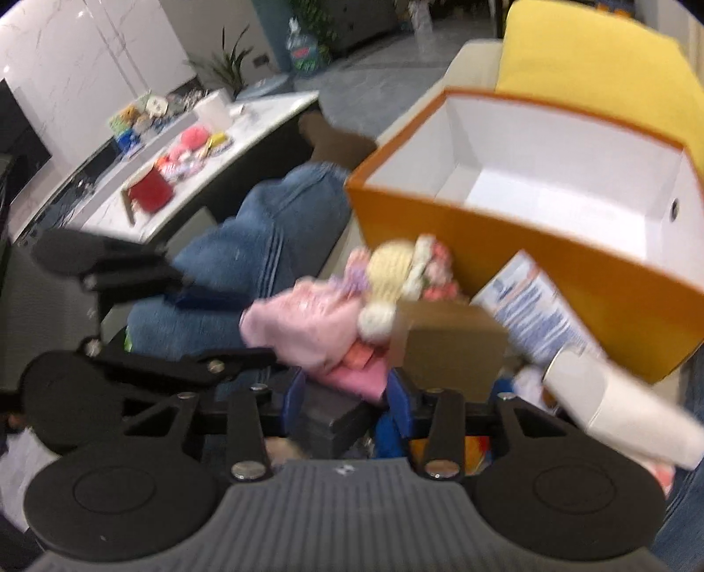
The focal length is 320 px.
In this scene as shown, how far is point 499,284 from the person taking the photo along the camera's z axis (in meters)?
0.207

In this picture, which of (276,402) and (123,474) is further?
(276,402)

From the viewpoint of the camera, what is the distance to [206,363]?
15.4 cm

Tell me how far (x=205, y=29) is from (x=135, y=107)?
772mm

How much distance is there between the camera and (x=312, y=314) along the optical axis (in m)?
0.229

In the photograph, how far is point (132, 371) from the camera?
122mm

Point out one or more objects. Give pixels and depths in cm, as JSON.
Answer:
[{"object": "dark block", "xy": [334, 419], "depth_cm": 19.8}]

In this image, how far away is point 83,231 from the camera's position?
0.140 meters

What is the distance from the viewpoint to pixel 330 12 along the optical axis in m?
2.039

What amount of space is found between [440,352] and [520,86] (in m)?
0.461

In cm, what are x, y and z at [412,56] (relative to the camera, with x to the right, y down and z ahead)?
(50.5, -183.2, 201.2)

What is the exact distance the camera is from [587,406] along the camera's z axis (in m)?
0.121

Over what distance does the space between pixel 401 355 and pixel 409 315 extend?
0.88 inches

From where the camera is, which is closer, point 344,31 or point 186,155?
point 186,155

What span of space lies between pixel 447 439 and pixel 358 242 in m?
0.336

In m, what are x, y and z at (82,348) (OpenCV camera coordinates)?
(-0.116, 0.023, 0.110)

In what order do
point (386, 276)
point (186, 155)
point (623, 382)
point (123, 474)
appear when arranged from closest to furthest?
point (123, 474) → point (623, 382) → point (386, 276) → point (186, 155)

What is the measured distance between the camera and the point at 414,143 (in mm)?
299
